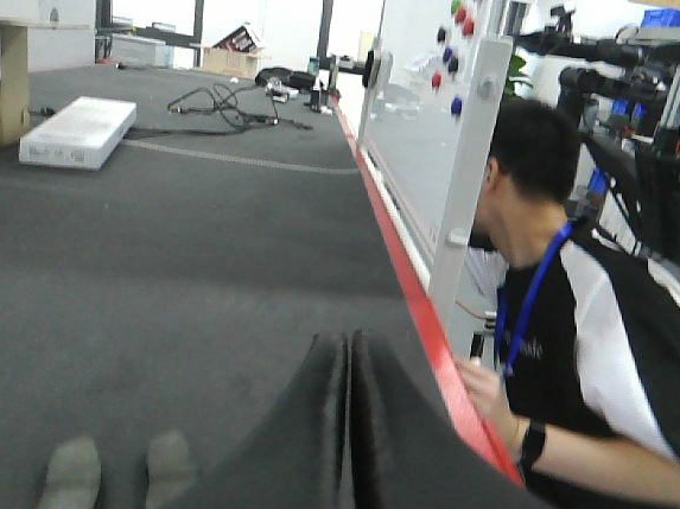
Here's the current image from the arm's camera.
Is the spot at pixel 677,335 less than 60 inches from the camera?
yes
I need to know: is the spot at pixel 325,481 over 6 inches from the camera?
no
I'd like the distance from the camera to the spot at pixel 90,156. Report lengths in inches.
about 44.3 inches
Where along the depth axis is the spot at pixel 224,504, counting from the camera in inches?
about 2.5 inches
